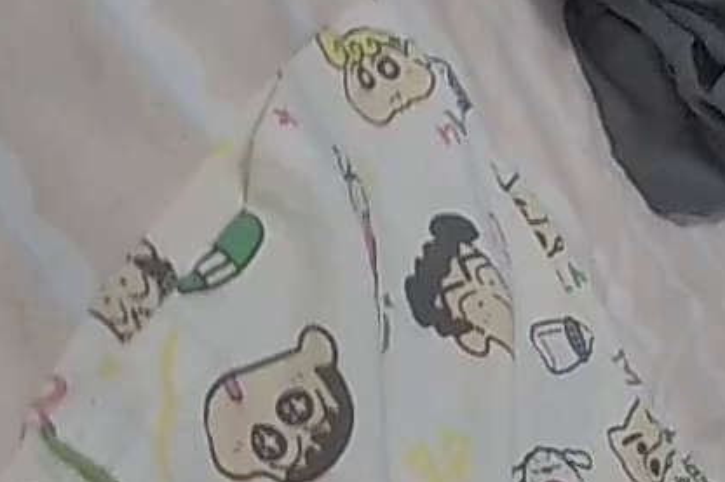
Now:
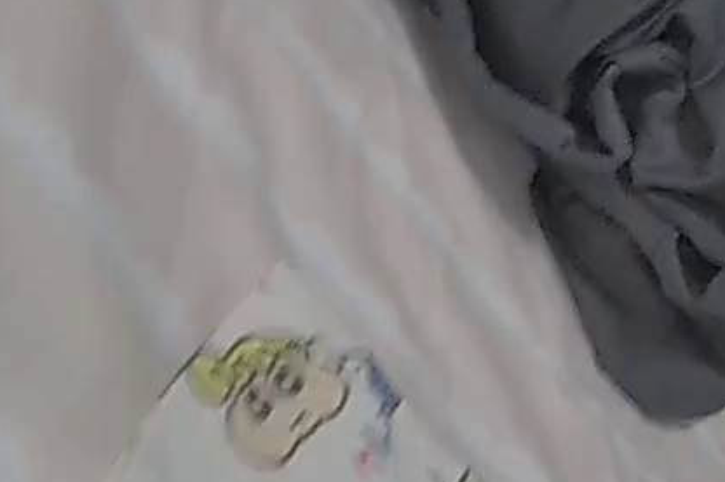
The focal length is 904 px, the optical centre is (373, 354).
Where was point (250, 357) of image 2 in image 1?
[360, 43]
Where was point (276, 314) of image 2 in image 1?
[380, 18]
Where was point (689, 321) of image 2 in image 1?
[696, 120]
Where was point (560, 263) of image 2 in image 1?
[587, 68]
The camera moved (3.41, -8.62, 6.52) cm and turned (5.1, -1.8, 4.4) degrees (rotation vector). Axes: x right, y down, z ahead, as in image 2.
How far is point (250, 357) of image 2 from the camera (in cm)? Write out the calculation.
In image 1: (360, 43)
Lens distortion: too large to triangulate
Estimated depth ≈ 26.7 cm
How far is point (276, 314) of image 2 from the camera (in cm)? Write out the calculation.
In image 1: (380, 18)
Lens distortion: too large to triangulate
Estimated depth ≈ 27.9 cm
